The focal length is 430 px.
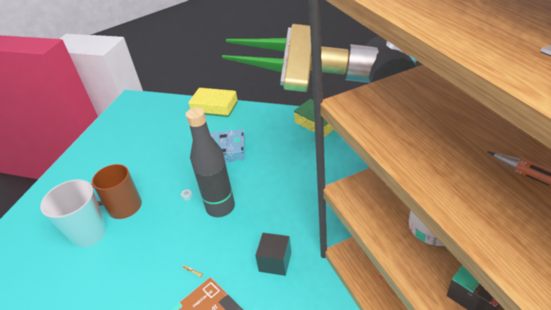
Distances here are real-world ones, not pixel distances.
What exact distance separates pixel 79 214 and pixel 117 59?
51.27 inches

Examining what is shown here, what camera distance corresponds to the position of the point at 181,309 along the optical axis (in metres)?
0.695

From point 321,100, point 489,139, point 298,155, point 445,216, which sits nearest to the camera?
point 445,216

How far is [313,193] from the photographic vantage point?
87.0cm

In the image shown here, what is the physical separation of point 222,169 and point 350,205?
10.50 inches

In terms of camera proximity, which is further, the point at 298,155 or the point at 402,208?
the point at 298,155

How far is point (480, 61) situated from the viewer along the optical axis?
292 mm

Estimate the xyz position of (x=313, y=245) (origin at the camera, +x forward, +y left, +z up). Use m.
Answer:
(0.777, -0.069, -0.161)

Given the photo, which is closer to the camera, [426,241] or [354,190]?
[426,241]

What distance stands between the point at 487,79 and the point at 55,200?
76.9cm

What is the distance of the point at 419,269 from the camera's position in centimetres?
52.7

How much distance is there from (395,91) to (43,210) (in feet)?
2.058

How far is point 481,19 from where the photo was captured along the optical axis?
335 mm

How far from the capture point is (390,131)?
0.486m

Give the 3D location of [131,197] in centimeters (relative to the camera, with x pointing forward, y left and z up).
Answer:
(85.3, 28.4, -8.4)

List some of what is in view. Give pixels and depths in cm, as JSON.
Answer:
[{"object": "mug", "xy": [118, 195], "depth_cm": 83.0}, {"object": "bottle", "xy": [209, 167], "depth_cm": 75.9}, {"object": "cube", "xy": [273, 254], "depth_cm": 71.3}, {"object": "sponge", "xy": [214, 101], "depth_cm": 108.5}]

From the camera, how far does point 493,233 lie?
372 mm

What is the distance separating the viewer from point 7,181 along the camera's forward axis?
2191 mm
